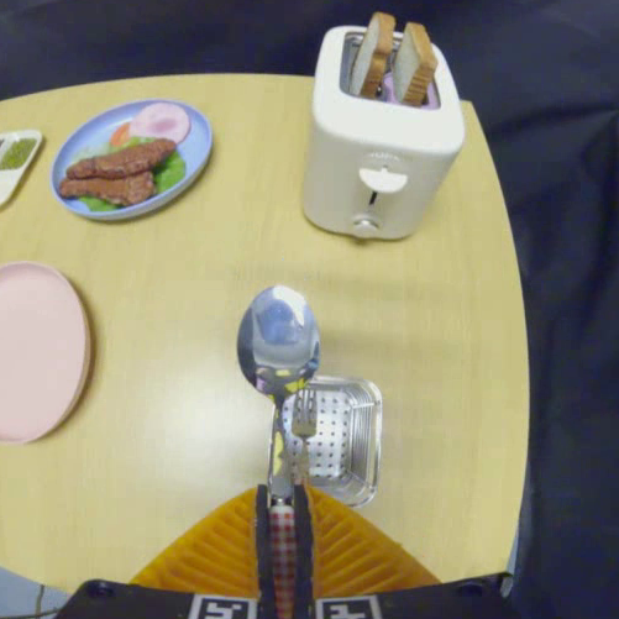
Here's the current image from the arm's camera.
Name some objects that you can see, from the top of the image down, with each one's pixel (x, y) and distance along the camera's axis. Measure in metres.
1. bread slice: [415, 61], 0.250 m
2. bread slice: [368, 69], 0.275 m
3. blue plate: [92, 138], 0.431 m
4. brown cooked meat: [130, 161], 0.390 m
5. white toaster: [374, 168], 0.289 m
6. brown cooked meat: [134, 189], 0.386 m

